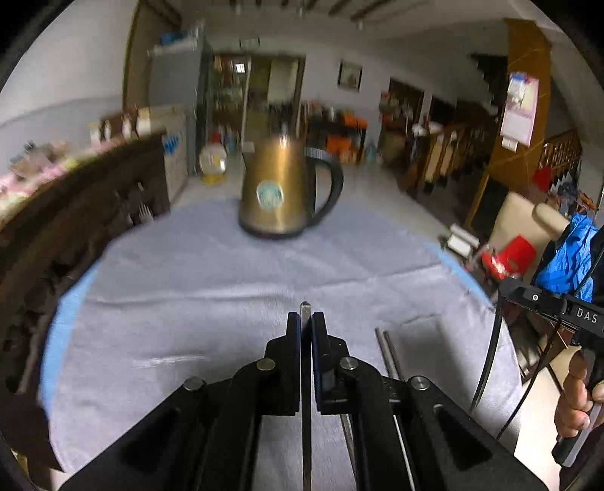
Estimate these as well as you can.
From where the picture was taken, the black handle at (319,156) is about 426 mm away.
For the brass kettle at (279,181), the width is 199 mm.
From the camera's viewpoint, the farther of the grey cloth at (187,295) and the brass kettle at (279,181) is the brass kettle.
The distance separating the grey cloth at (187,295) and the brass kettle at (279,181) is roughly 258 mm.
